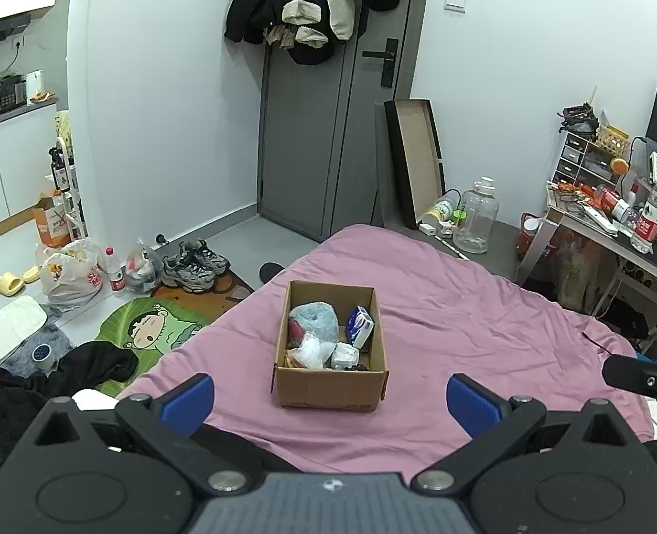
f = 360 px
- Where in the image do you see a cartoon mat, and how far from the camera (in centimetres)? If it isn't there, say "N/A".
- (149, 329), 118.5 cm
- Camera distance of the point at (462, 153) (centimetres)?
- Its depth is about 125.7 cm.
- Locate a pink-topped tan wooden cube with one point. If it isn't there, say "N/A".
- N/A
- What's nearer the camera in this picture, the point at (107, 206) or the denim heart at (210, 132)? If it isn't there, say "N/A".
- N/A
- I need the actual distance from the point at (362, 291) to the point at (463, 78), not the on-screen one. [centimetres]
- roughly 99.9 cm
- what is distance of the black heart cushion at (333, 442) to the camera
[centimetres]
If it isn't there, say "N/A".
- N/A
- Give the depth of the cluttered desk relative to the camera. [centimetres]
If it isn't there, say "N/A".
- The depth is 69.9 cm.
